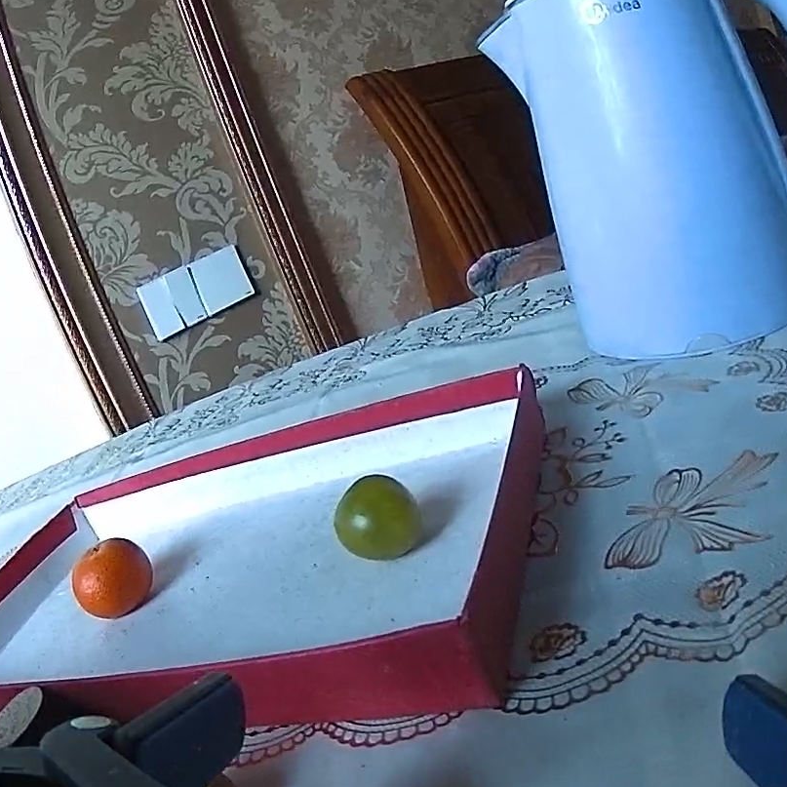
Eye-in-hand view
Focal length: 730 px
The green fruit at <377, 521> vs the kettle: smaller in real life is the green fruit.
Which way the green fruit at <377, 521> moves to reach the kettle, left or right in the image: right.
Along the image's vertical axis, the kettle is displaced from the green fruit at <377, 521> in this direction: up.
